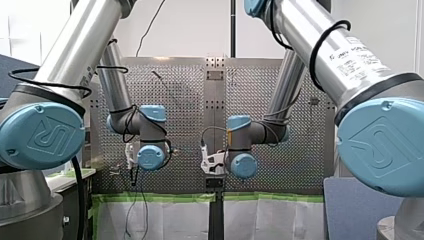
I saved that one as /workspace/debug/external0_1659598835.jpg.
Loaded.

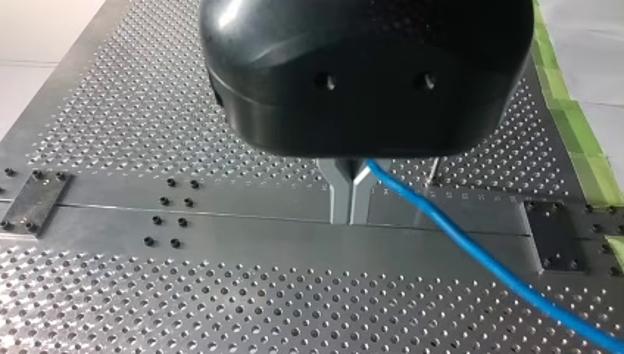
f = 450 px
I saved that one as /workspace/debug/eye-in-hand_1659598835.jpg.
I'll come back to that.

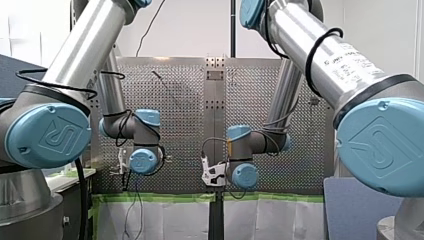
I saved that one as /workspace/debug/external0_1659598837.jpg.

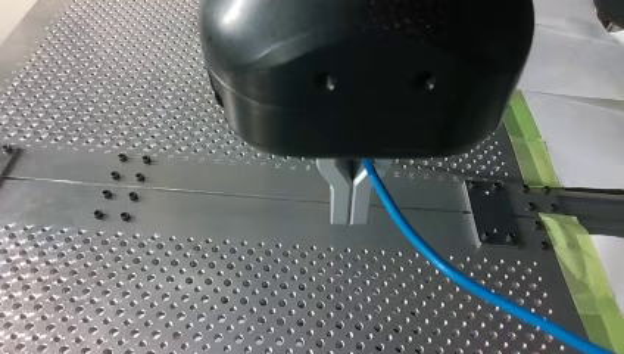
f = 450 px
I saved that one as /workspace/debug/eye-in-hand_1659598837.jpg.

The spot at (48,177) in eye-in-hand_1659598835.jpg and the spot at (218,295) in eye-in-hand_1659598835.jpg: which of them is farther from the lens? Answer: spot at (48,177) in eye-in-hand_1659598835.jpg
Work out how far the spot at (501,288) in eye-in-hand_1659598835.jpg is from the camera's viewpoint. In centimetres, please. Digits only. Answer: 48.8
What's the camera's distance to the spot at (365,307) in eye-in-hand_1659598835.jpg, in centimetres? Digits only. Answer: 47.1
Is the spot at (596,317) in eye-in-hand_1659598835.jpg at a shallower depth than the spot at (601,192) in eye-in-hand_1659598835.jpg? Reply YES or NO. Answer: YES
